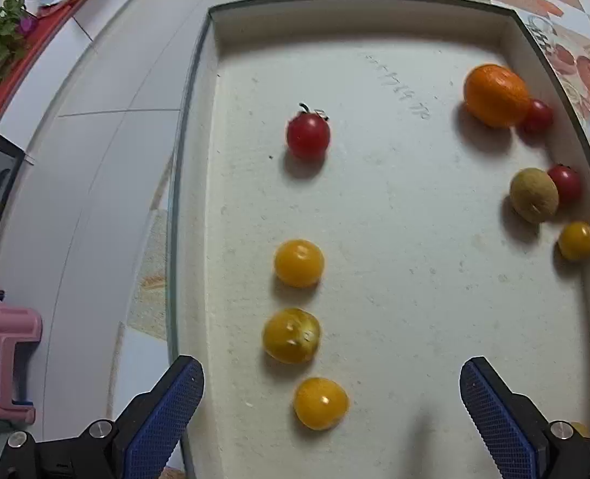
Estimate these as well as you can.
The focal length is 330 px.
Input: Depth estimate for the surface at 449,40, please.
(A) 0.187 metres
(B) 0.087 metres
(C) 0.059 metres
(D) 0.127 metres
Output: A
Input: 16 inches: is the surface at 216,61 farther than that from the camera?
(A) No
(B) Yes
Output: A
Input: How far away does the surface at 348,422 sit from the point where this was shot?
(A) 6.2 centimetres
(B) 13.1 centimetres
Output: B
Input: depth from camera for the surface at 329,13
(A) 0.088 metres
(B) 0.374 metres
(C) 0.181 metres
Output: C
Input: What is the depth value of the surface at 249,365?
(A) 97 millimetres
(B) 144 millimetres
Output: B
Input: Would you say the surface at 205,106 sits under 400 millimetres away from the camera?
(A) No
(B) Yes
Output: B
